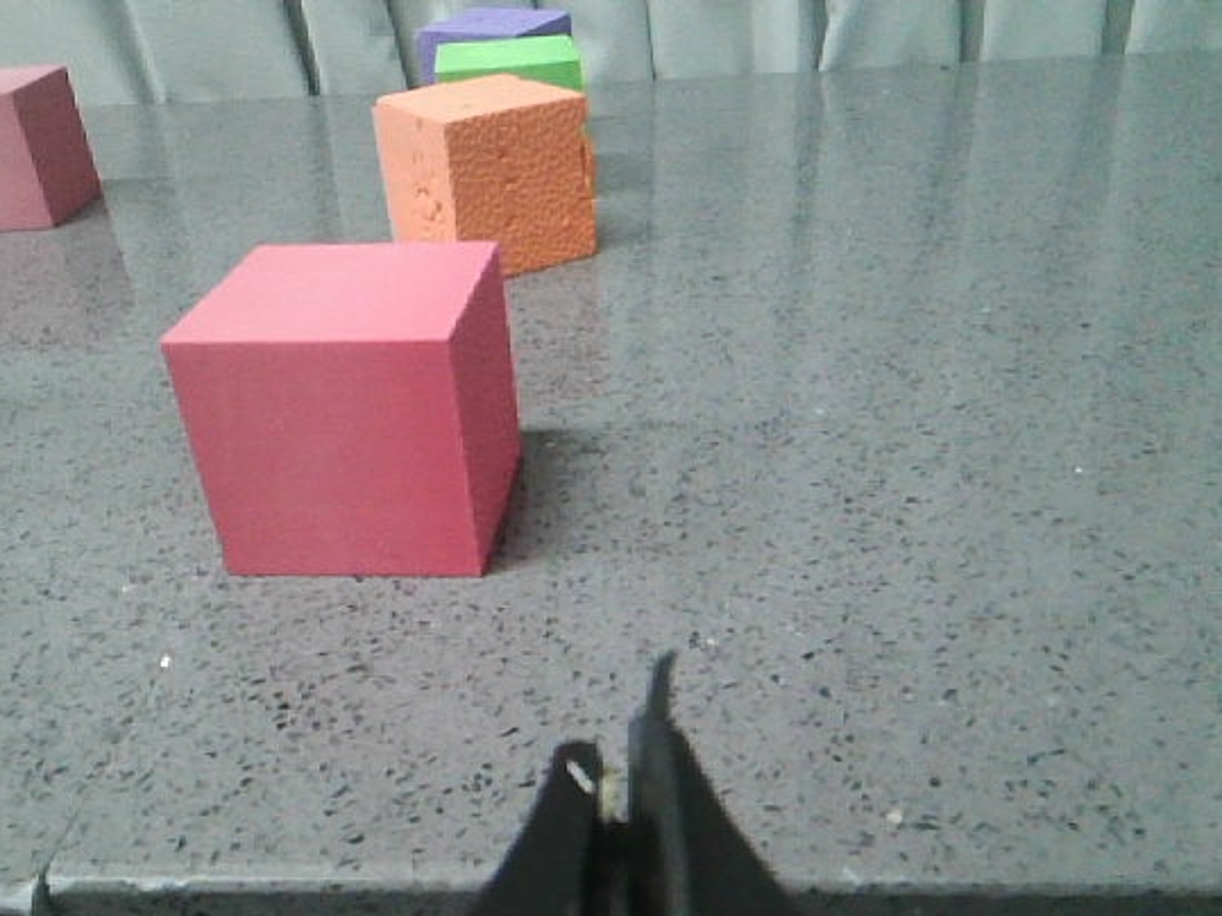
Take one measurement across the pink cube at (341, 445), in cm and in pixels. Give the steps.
Physical span ≈ 8.1 cm
Opposite edges: (338, 246), (344, 573)
Apparent span = √((344 − 338)² + (573 − 246)²) = 327 px
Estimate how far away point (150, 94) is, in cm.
74.5
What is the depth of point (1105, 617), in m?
0.234
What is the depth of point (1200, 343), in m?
0.342
